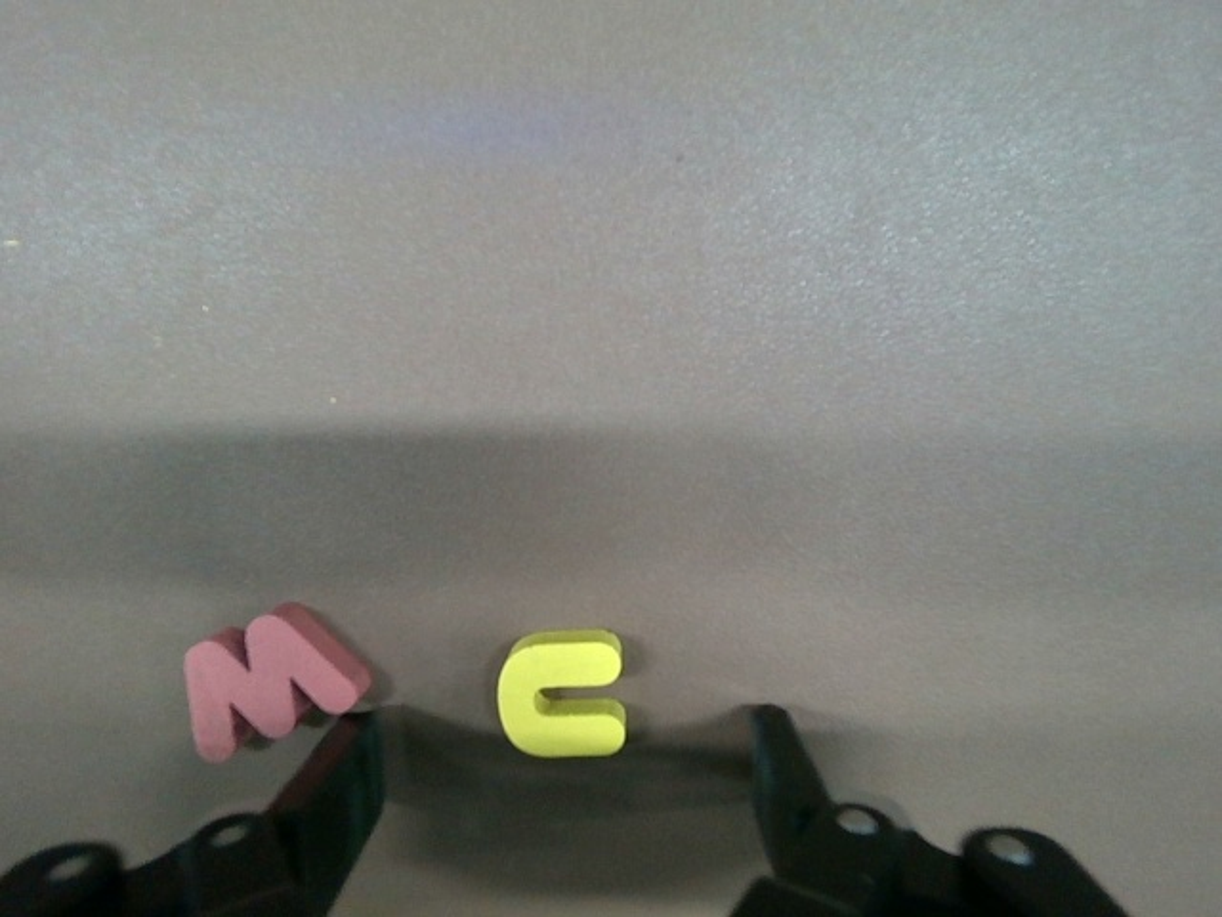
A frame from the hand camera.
The physical length of the pink-red letter @ (252, 679) comes to roughly 3.4 cm.
The straight-line distance between the pink-red letter @ (252, 679) and the small yellow letter @ (545, 726) is 6.0 cm.
The breadth of the pink-red letter @ (252, 679) is about 2.3 cm.
The small yellow letter @ (545, 726) lies at roughly 14.2 cm from the camera.
The distance between the lens and the pink-red letter @ (252, 679) is 14.7 cm.
